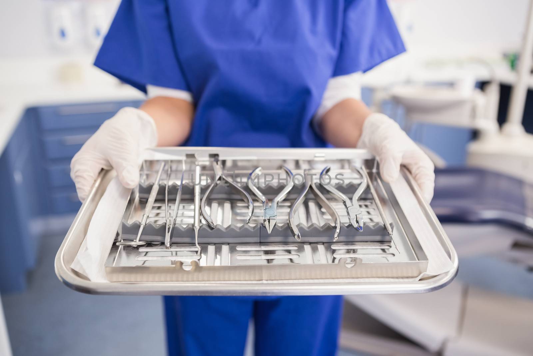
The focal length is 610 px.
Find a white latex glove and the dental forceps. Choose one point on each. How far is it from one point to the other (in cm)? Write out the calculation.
White latex glove: pixel (114, 150), depth ≈ 63.2 cm
Dental forceps: pixel (176, 205), depth ≈ 59.7 cm
Difference in the image plane ≈ 8.9 cm
Depth difference = 63.2 − 59.7 = 3.5 cm
Distance = √(difference in the image plane² + depth difference²) = √(8.9² + 3.5²) = 9.6 cm
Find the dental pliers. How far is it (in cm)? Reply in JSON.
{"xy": [320, 201], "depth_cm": 61.3}
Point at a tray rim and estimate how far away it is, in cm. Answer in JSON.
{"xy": [243, 288], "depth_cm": 49.5}
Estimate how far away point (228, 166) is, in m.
0.680
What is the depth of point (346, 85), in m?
0.823
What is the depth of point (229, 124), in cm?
81.2
